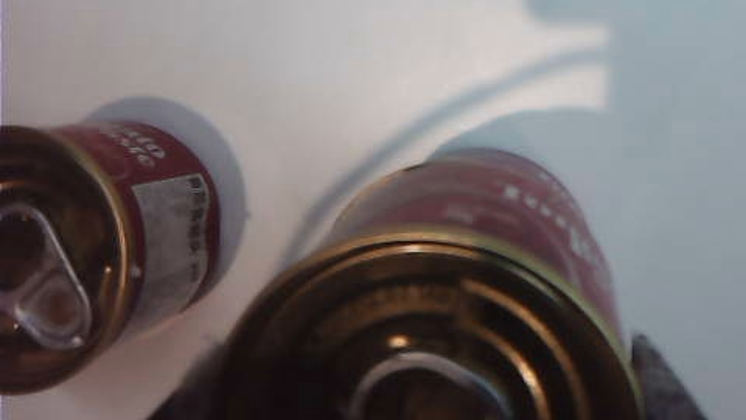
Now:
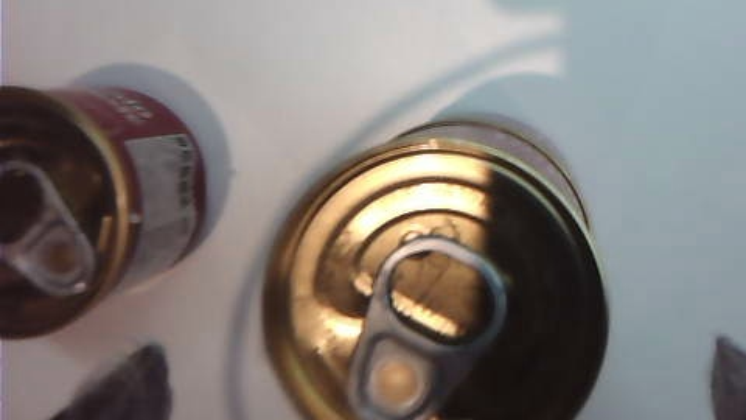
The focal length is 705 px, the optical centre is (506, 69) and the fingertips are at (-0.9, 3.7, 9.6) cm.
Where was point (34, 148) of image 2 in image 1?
[38, 190]
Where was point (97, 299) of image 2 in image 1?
[96, 352]
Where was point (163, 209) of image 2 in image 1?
[169, 257]
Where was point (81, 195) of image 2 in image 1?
[84, 241]
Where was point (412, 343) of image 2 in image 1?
out of view
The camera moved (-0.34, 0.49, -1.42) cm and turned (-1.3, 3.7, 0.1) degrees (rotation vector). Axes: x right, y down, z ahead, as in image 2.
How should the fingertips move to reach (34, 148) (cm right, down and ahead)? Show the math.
Same point in image 1: (38, 190)
Lens distortion: small
Without the rotation = (38, 190) rotated by (1.3, -3.7, -0.1) degrees = (-28, 180)
Shift in x = -28 − 34 = -62 px
Pixels from centre = -28 − 506 = -534 px
Depth = (focal length × move right − pixels from centre × move ahead) ÷ shift = (705 × (-0.34) − (-534) × (-1.42)) ÷ (-62) = (-239.7 − 758.28) ÷ (-62) = -997.98 ÷ (-62) = 16.1 cm
Right of the camera = (x − centre x) × depth ÷ focal length = (34 − 506) × 16.1 ÷ 705 = -10.8 cm
Down from the camera = (y − centre y) × depth ÷ focal length = (148 − 69) × 16.1 ÷ 705 = 1.8 cm
From the fingertips = (right, down, depth) − fingertips = (-10.8, 1.8, 16.1) − (-0.9, 3.7, 9.6) = (-9.9, -1.9, 6.5) cm
Would the fingertips close on that exact spot? no
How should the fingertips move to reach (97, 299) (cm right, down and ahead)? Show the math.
Same point in image 1: (96, 352)
Lens distortion: small
Without the rotation = (96, 352) rotated by (1.3, -3.7, -0.1) degrees = (37, 345)
Shift in x = 37 − 97 = -60 px
Pixels from centre = 37 − 506 = -469 px
Depth = (focal length × move right − pixels from centre × move ahead) ÷ shift = (705 × (-0.34) − (-469) × (-1.42)) ÷ (-60) = (-239.7 − 665.98) ÷ (-60) = -905.68 ÷ (-60) = 15.1 cm
Right of the camera = (x − centre x) × depth ÷ focal length = (97 − 506) × 15.1 ÷ 705 = -8.8 cm
Down from the camera = (y − centre y) × depth ÷ focal length = (299 − 69) × 15.1 ÷ 705 = 4.9 cm
From the fingertips = (right, down, depth) − fingertips = (-8.8, 4.9, 15.1) − (-0.9, 3.7, 9.6) = (-7.9, 1.2, 5.5) cm
Would the fingertips close on that exact spot? no
